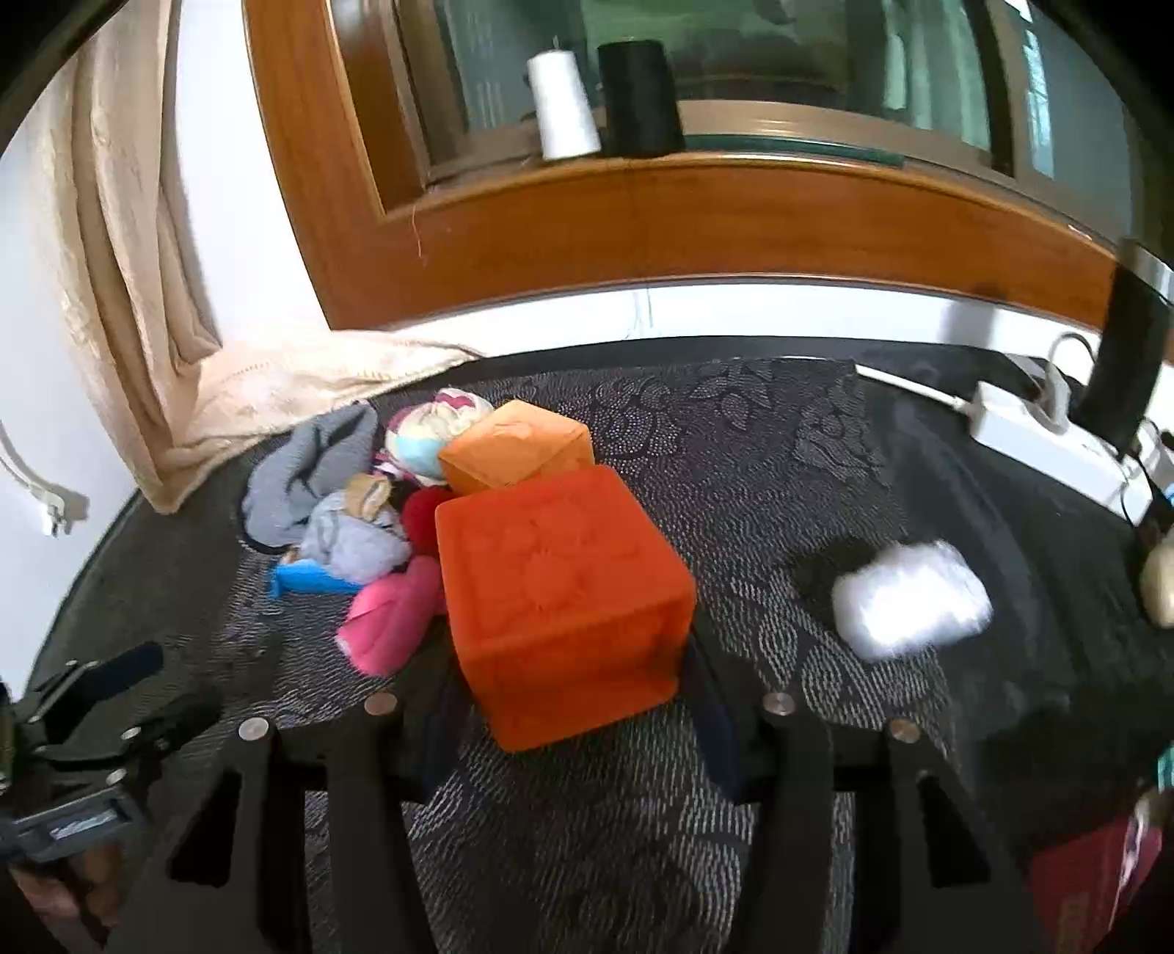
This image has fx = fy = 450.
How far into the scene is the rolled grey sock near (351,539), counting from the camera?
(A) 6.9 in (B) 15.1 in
(A) 6.9 in
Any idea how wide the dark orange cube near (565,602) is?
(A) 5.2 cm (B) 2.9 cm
(A) 5.2 cm
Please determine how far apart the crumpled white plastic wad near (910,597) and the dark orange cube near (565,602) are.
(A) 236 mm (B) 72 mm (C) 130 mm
(C) 130 mm
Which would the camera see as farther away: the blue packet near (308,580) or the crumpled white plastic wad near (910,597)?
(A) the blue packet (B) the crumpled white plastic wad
(A) the blue packet
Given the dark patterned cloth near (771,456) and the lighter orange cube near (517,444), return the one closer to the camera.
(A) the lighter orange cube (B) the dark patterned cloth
(A) the lighter orange cube
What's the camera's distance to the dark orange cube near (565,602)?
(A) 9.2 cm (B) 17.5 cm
(A) 9.2 cm
